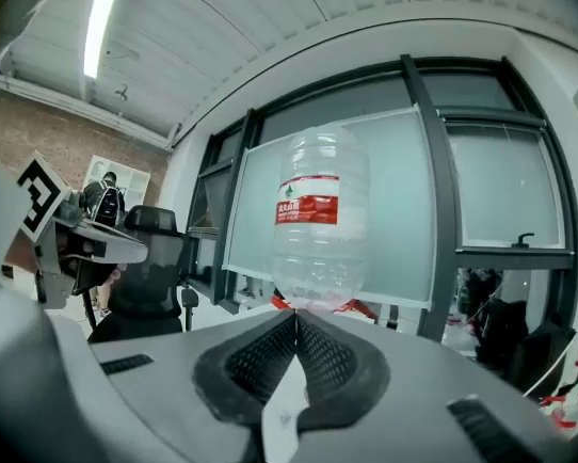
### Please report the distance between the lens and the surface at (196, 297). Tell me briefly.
The distance between the lens and the surface at (196, 297) is 0.735 meters.

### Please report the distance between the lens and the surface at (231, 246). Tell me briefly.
The distance between the lens and the surface at (231, 246) is 1.487 meters.

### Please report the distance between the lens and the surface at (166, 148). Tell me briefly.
The distance between the lens and the surface at (166, 148) is 2.290 meters.

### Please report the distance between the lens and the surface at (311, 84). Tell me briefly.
The distance between the lens and the surface at (311, 84) is 1.189 meters.

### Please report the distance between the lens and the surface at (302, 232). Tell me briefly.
The distance between the lens and the surface at (302, 232) is 0.304 meters.

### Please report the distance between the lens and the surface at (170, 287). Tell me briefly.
The distance between the lens and the surface at (170, 287) is 0.879 meters.

